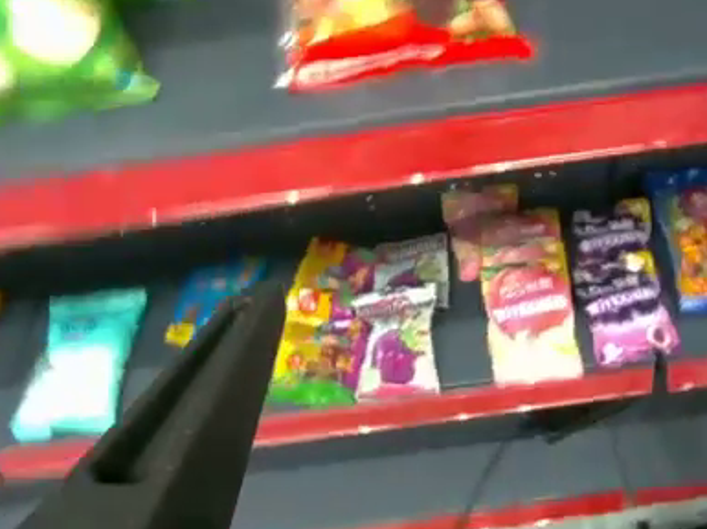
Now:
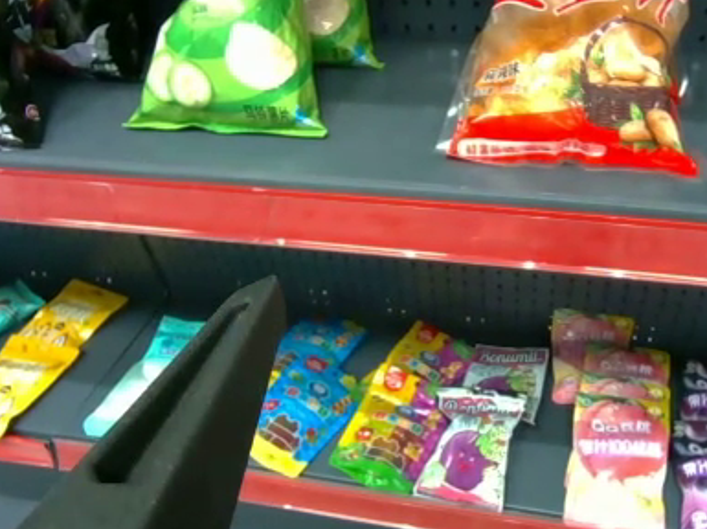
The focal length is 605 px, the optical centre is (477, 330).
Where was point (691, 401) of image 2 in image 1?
[583, 247]
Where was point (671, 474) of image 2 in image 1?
[578, 318]
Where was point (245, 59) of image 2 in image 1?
[36, 32]
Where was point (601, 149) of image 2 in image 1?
[437, 48]
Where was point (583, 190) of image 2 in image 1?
[429, 97]
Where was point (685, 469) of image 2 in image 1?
[590, 310]
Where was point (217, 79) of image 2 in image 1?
[15, 59]
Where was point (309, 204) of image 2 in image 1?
[168, 174]
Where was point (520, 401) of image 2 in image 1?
[431, 290]
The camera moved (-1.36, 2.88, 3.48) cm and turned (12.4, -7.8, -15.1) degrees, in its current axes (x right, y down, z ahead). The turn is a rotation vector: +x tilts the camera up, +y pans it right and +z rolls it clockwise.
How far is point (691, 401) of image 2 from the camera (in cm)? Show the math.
In image 1: (583, 247)
Lens distortion: small
Corrected for the turn = (583, 247) rotated by (-12.4, 7.8, 15.1) degrees = (671, 419)
Shift in x = 671 - 691 = -20 px
Pixels from centre = 671 - 477 = 194 px
Depth = (focal length * move right - pixels from centre * move ahead) / shift = (605 * (-1.36) - 194 * 3.48) / (-20) = (-822.8 - 675.12) / (-20) = -1497.92 / (-20) = 74.9 cm
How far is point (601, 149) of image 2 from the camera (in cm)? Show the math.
In image 1: (437, 48)
Lens distortion: small
Corrected for the turn = (437, 48) rotated by (-12.4, 7.8, 15.1) degrees = (572, 202)
Shift in y = 202 - 149 = 53 px
Pixels from centre = 202 - 330 = -128 px
Depth = (focal length * move down - pixels from centre * move ahead) / shift = (605 * 2.88 - (-128) * 3.48) / 53 = (1742.4 - (-445.44)) / 53 = 2187.84 / 53 = 41.3 cm
